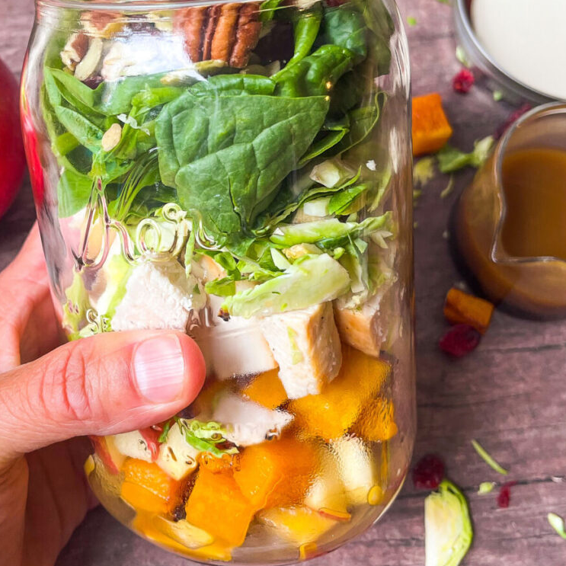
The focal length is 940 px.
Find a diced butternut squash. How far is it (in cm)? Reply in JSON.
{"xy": [341, 397], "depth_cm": 22.1}
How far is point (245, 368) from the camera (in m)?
0.22
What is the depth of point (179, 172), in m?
0.20
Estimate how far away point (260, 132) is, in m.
0.20
